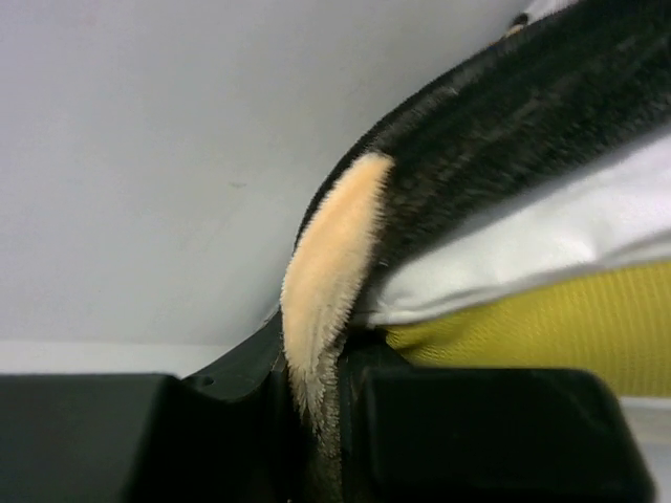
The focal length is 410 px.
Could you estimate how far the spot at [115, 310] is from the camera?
Estimated at 61 centimetres.
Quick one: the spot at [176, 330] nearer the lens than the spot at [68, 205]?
No.
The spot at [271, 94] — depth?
Estimated at 52 centimetres.
